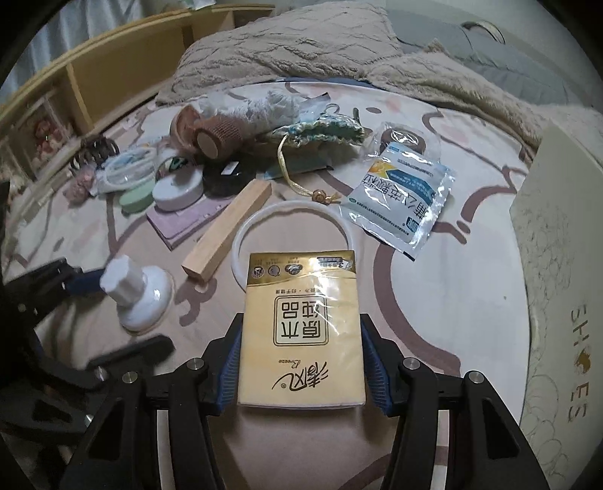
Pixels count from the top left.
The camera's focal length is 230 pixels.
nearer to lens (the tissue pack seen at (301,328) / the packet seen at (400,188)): the tissue pack
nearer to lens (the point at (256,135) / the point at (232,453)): the point at (232,453)
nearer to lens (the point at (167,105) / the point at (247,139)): the point at (247,139)
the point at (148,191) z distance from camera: 192mm
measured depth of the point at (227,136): 175mm
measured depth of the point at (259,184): 184mm
